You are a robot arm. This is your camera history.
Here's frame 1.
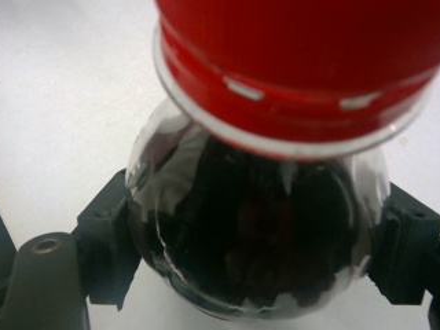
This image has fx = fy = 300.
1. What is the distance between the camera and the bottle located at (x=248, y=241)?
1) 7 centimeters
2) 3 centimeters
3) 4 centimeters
1
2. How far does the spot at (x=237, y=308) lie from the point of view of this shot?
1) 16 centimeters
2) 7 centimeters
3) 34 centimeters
2
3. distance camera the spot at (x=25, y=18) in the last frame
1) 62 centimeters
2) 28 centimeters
2
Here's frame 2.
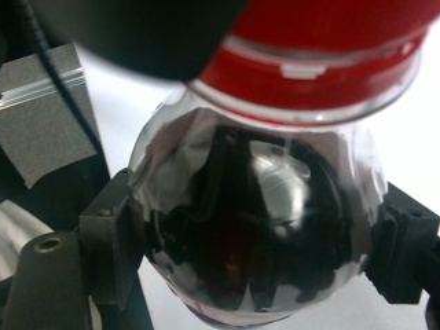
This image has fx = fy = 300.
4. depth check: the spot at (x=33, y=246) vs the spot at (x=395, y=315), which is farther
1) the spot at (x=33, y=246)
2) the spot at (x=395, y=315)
2
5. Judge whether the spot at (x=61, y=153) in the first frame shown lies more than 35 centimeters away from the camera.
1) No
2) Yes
1
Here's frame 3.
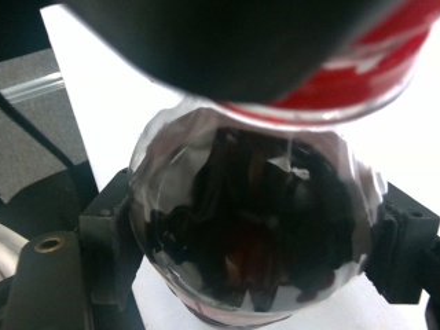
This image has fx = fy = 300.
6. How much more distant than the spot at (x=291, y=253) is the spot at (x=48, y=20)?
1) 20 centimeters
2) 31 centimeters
2
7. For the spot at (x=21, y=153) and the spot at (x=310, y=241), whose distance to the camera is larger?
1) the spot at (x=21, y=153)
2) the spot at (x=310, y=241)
1
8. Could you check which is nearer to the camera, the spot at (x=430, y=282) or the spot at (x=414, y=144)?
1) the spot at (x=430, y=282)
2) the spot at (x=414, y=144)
1
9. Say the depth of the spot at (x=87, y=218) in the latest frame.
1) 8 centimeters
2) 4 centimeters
1
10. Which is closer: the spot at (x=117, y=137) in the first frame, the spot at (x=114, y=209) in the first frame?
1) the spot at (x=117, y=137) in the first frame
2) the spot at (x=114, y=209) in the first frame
2
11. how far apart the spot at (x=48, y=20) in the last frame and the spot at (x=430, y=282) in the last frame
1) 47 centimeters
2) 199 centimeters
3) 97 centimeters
1
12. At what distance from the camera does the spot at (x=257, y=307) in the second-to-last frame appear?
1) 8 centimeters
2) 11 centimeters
1
